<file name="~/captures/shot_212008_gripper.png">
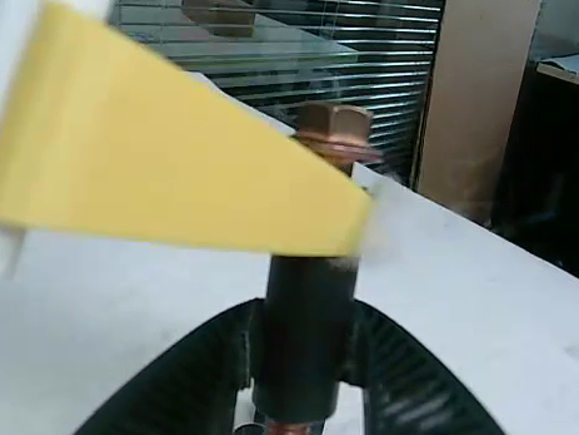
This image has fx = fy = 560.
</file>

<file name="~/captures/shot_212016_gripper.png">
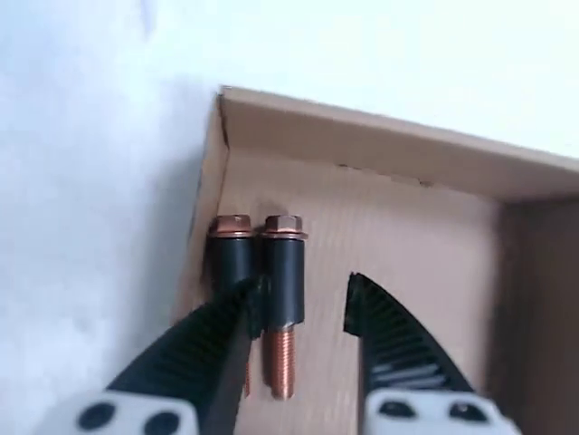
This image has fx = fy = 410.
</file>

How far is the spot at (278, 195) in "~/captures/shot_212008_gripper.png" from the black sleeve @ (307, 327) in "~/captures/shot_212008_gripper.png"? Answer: I'd say 3.5 centimeters.
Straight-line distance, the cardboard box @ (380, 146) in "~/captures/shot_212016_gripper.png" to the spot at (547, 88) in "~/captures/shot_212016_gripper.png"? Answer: Straight line: 11.0 centimeters.
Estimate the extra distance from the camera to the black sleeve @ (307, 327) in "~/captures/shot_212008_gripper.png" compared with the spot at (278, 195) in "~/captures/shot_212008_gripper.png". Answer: About 2.3 centimeters further away.
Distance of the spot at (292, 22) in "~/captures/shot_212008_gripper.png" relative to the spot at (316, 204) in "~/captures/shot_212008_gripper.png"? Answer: approx 93.7 centimeters
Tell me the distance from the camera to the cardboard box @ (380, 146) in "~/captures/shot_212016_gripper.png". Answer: The cardboard box @ (380, 146) in "~/captures/shot_212016_gripper.png" sits about 14.6 centimeters away.
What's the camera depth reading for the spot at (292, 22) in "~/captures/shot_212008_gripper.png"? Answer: 97.7 centimeters.
